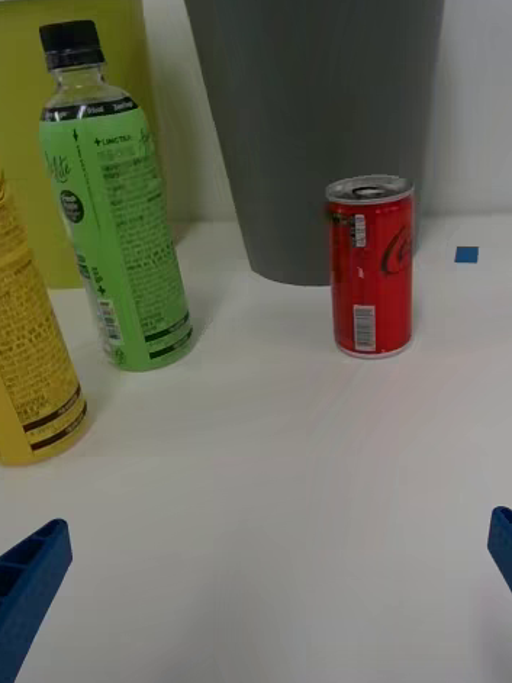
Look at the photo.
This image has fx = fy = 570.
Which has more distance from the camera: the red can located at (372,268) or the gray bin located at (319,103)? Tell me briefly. I'd go with the gray bin.
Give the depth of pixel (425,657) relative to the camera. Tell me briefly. I'd estimate 19.4 cm.
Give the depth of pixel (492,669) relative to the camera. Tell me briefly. Estimated at 18.7 cm.
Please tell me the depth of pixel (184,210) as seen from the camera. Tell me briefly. Around 67.0 cm.
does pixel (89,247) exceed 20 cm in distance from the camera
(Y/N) Y
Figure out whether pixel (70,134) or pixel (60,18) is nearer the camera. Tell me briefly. I'd say pixel (70,134).
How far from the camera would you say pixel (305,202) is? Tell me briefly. About 43.5 cm from the camera.
